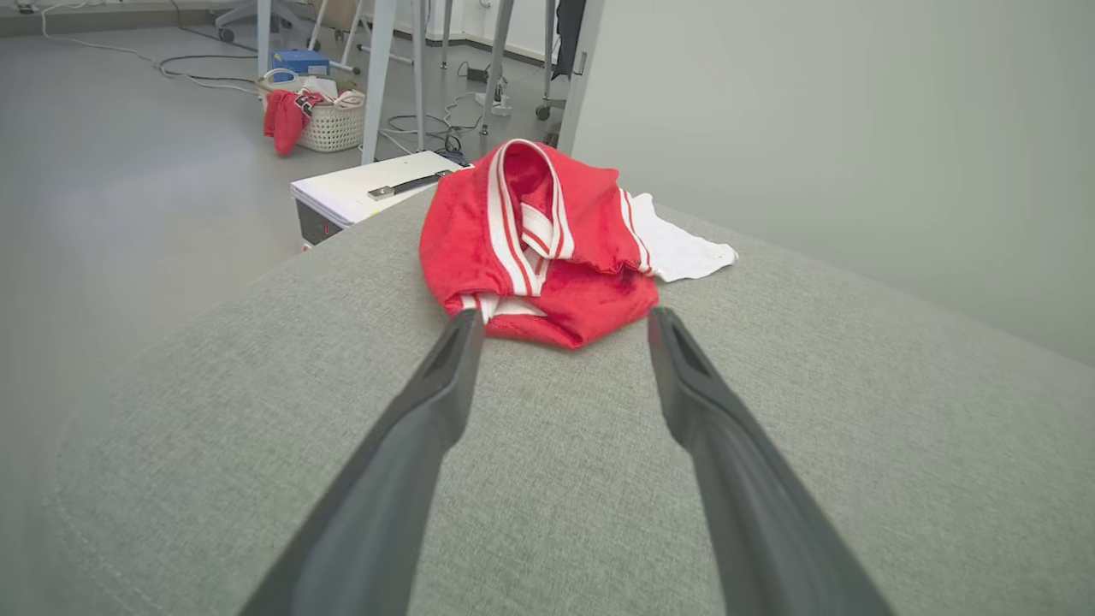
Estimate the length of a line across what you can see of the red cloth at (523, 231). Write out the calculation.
Actual span ≈ 14.4 cm
Endpoints: (490, 153), (573, 348)
Span in pixels = √((573 - 490)² + (348 - 153)²) = 212 px
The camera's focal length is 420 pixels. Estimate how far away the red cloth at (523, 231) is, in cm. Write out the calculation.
Depth = focal length · actual span / span in pixels = 420 · 14.4 / 212 = 28.5 cm
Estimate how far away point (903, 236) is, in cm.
58.1
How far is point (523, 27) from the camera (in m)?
2.693
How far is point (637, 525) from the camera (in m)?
0.187
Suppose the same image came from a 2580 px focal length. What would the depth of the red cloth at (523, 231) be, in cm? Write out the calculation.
Depth = focal length · actual span / span in pixels = 2580 · 14.4 / 212 = 175.2 cm
